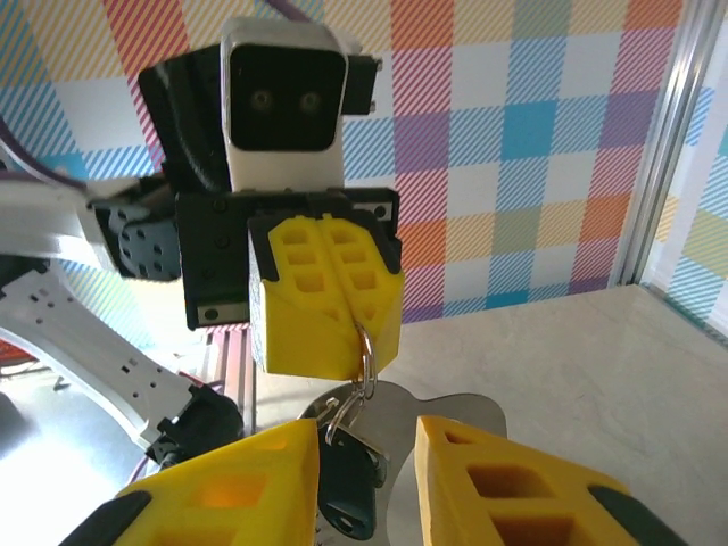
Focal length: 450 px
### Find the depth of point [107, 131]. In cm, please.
Roughly 59cm

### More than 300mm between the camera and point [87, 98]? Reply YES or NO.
YES

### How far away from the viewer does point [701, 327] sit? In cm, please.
Roughly 74cm

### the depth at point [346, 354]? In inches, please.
Roughly 5in

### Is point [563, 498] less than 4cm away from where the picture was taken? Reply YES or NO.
NO

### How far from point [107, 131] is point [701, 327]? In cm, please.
Roughly 96cm

